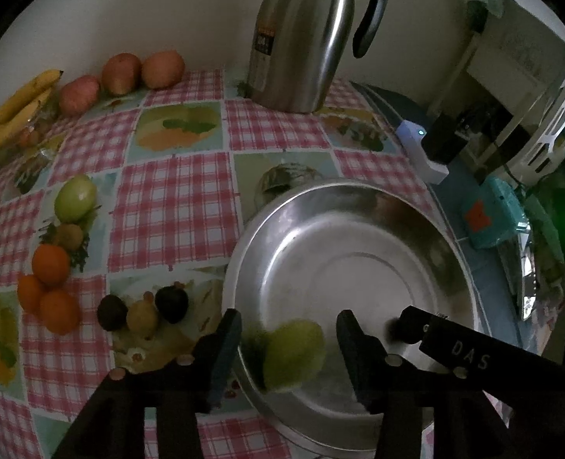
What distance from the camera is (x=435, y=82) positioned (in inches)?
16.90

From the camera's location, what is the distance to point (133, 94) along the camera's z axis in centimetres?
29.4

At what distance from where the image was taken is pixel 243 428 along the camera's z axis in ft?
0.40

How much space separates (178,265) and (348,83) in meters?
0.47

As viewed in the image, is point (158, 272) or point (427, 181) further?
point (427, 181)

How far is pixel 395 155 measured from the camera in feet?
1.01

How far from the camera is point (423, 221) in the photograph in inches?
8.41

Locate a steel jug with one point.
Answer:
(302,44)

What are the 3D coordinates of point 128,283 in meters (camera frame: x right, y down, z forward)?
(-0.125, 0.041, 0.160)

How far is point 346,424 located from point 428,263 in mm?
175

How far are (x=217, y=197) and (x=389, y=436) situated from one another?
0.21 m

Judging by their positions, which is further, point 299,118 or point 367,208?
point 299,118

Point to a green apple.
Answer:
(294, 355)

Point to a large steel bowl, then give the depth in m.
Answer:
[360,219], 0.225 m

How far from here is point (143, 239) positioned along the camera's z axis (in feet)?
0.59

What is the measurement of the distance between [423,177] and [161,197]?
33.4cm

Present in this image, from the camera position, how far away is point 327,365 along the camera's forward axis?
15.7cm

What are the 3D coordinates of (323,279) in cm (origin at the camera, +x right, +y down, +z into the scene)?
(3.5, 4.1, 19.4)

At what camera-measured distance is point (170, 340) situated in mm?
147

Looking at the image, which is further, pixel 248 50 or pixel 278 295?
pixel 248 50
